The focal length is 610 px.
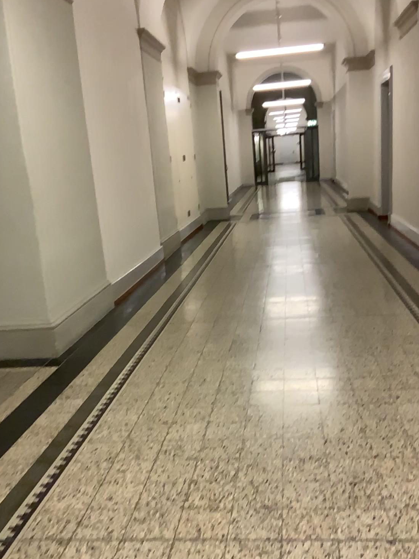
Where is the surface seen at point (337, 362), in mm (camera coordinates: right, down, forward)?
(853, 548, 4031)

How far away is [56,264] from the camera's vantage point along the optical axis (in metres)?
4.79

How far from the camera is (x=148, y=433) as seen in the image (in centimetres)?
316

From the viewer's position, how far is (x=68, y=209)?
4995 mm

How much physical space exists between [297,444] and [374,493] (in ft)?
1.75

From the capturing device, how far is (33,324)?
461 cm

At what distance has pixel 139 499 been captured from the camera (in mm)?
2545

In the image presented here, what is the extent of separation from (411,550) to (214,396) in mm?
1673

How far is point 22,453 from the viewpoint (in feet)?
10.0

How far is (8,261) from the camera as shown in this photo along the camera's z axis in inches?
178

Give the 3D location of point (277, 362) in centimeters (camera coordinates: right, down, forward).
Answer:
(46, 56, 410)

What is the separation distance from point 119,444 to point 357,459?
117cm

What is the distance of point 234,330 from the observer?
16.0ft

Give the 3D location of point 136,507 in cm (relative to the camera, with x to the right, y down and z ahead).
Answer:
(-30, 94, 248)

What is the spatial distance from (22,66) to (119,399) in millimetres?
2532

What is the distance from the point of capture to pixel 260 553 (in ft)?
6.98
